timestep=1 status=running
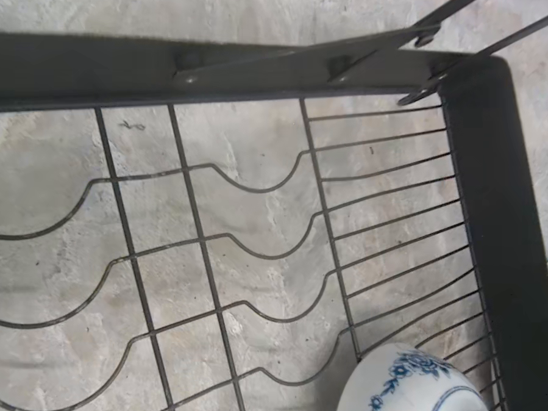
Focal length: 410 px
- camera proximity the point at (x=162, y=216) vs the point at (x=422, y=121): the point at (x=162, y=216)
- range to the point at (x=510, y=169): 13.2 inches
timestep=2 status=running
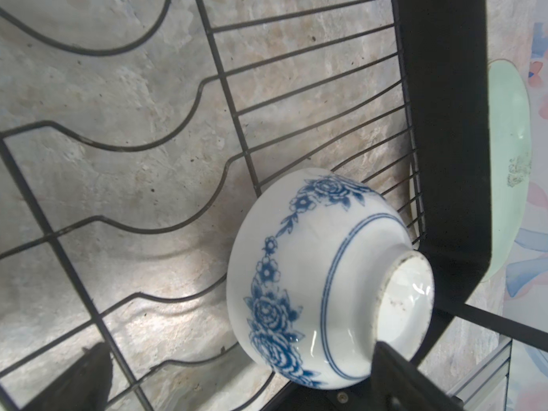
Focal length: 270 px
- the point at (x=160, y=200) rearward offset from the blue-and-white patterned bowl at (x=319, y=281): 0.8 inches
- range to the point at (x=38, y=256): 4.1 inches
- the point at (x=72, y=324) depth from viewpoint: 4.5 inches
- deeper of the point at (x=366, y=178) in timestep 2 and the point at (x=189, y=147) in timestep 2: the point at (x=366, y=178) in timestep 2
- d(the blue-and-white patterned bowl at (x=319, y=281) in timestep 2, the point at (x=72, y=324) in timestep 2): 4.5 inches
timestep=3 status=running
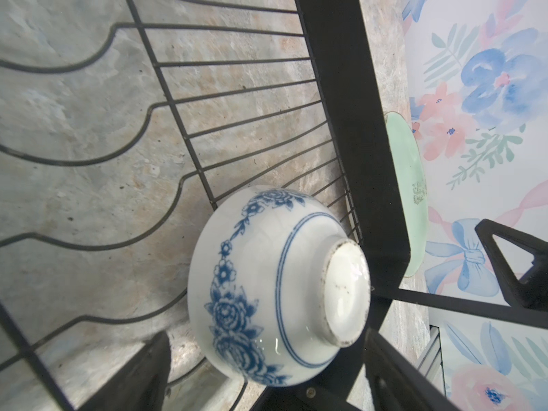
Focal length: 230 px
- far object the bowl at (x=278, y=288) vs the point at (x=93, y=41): the point at (x=93, y=41)
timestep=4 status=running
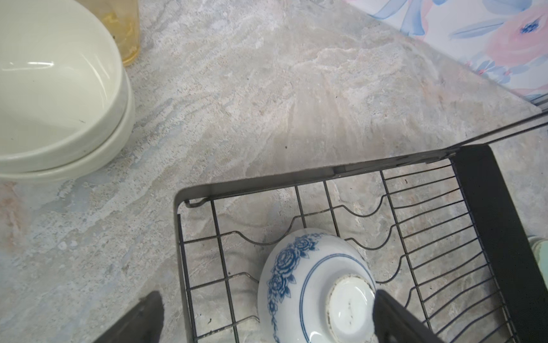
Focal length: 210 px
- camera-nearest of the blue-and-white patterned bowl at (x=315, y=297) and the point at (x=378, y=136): the blue-and-white patterned bowl at (x=315, y=297)
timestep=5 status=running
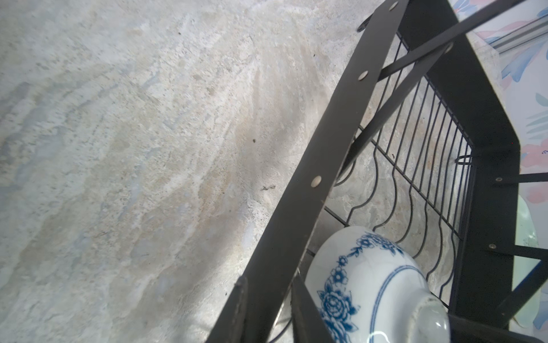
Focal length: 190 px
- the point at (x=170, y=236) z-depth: 5.3 inches
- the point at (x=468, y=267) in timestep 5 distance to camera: 10.5 inches
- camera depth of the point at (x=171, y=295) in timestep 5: 5.2 inches
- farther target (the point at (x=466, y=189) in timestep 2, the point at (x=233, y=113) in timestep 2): the point at (x=466, y=189) in timestep 2
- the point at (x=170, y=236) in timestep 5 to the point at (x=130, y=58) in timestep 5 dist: 4.7 inches
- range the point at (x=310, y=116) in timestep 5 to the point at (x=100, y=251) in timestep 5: 7.7 inches
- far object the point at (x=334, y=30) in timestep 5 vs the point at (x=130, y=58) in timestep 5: the point at (x=334, y=30) in timestep 5
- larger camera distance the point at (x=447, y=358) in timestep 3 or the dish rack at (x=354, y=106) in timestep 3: the point at (x=447, y=358) in timestep 3
